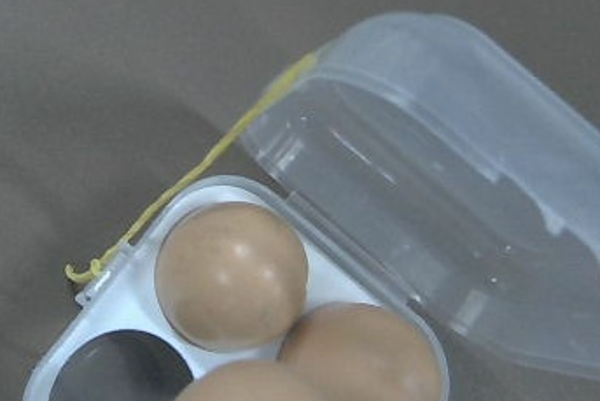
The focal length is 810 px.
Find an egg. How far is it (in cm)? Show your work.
Position in the image: (230, 268)
Opposite edges: (154, 277), (306, 277)
Span in the image = 306 - 154 = 152 px
Real span: about 4.3 cm
Depth = focal length * real span / span in the image = 810 * 4.3 / 152 = 22.9 cm
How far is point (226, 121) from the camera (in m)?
0.29
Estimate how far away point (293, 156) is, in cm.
24.4
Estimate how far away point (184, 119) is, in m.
0.29
